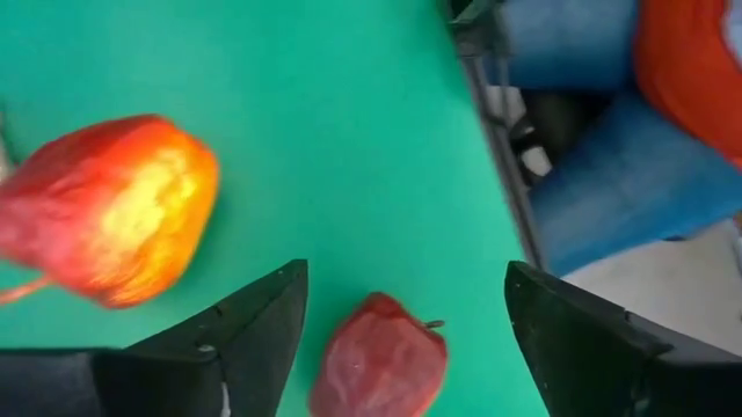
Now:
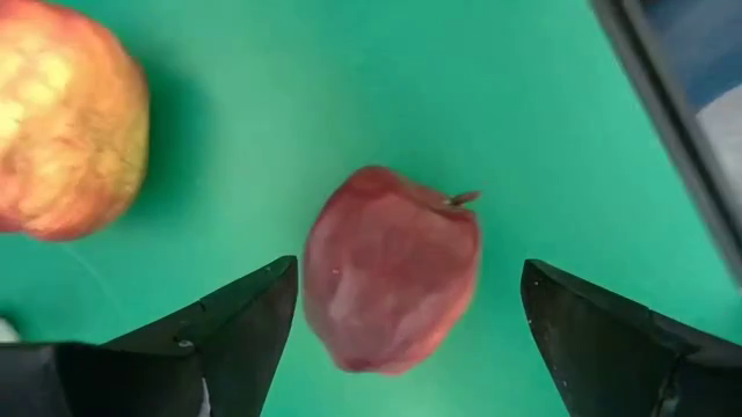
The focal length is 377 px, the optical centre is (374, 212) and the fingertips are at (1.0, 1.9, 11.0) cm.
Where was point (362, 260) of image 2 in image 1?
[377, 360]
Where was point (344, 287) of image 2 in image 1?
[363, 379]
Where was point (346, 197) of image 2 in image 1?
[369, 313]
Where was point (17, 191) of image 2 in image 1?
[134, 271]
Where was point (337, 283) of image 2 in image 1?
[358, 375]
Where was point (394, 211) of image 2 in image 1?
[401, 327]
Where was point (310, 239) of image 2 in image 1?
[336, 339]
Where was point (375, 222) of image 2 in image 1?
[387, 334]
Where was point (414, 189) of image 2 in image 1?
[410, 313]
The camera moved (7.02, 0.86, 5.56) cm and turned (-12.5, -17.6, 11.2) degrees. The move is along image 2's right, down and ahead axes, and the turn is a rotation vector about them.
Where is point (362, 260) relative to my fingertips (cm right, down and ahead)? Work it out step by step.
Match in image 1: (377, 360)
Lens distortion: small
Without the rotation = (377, 360) rotated by (12.5, 17.6, -11.2) degrees = (514, 262)
Shift in x = 514 - 362 = 152 px
Pixels from centre = 514 - 374 = 140 px
Depth = (focal length * move right - pixels from centre * move ahead) / shift = (377 * 7.02 - 140 * 5.56) / 152 = (2646.54 - 778.4) / 152 = 1868.14 / 152 = 12.3 cm
Right of the camera = (x - centre x) * depth / focal length = (362 - 374) * 12.3 / 377 = -0.4 cm
Down from the camera = (y - centre y) * depth / focal length = (260 - 212) * 12.3 / 377 = 1.6 cm
From the fingertips = (right, down, depth) - fingertips = (-0.4, 1.6, 12.3) - (1.0, 1.9, 11.0) = (-1.4, -0.3, 1.3) cm
Would the fingertips close on that exact spot? maybe
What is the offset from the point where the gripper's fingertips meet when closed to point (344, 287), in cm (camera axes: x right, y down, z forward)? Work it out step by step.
Match in image 1: (363, 379)
Lens distortion: small
Without the rotation = (363, 379) rotated by (12.5, 17.6, -11.2) degrees = (503, 281)
Shift in x = 503 - 344 = 159 px
Pixels from centre = 503 - 374 = 129 px
Depth = (focal length * move right - pixels from centre * move ahead) / shift = (377 * 7.02 - 129 * 5.56) / 159 = (2646.54 - 717.24) / 159 = 1929.3 / 159 = 12.1 cm
Right of the camera = (x - centre x) * depth / focal length = (344 - 374) * 12.1 / 377 = -1.0 cm
Down from the camera = (y - centre y) * depth / focal length = (287 - 212) * 12.1 / 377 = 2.4 cm
From the fingertips = (right, down, depth) - fingertips = (-1.0, 2.4, 12.1) - (1.0, 1.9, 11.0) = (-2.0, 0.5, 1.1) cm
Would the fingertips close on that exact spot? maybe
